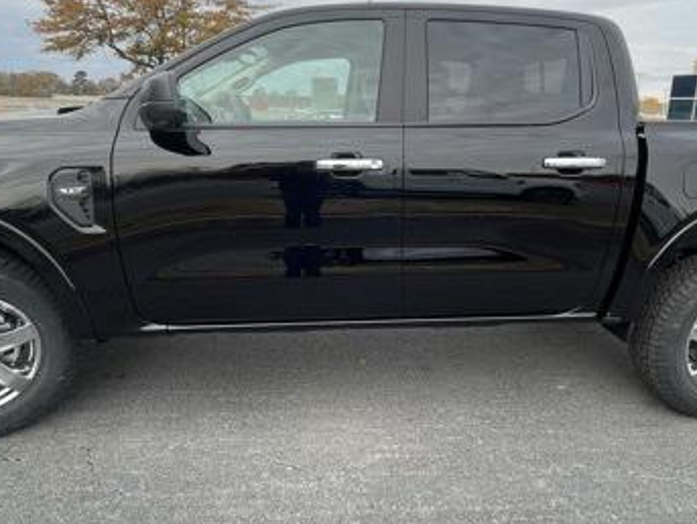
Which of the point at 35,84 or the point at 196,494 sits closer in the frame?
the point at 196,494

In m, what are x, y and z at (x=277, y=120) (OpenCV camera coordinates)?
(-0.31, -0.63, 2.62)

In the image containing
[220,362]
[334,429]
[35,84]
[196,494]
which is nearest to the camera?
[196,494]

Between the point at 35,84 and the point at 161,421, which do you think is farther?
the point at 35,84

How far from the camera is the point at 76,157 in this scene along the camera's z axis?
250 centimetres

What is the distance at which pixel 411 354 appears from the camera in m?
3.61

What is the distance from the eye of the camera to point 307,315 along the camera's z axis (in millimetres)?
2826

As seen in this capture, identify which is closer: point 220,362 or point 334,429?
point 334,429

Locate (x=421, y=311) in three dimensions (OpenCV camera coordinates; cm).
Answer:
(35, 23, 287)

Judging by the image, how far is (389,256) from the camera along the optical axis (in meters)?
2.71

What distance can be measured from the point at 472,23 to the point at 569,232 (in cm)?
108

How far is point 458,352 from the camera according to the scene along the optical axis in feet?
12.0

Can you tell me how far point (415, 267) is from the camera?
2730 millimetres

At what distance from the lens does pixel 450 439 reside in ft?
8.98

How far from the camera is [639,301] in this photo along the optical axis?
9.44 feet

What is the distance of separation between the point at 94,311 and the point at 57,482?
2.28 ft

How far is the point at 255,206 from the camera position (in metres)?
2.57

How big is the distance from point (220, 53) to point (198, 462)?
1.77m

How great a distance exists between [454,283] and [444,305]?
131 millimetres

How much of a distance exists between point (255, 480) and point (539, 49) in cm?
232

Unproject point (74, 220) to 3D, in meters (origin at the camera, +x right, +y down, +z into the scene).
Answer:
(-1.14, -0.18, 2.52)

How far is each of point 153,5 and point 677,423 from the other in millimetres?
20589

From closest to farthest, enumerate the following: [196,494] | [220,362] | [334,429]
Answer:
[196,494] → [334,429] → [220,362]
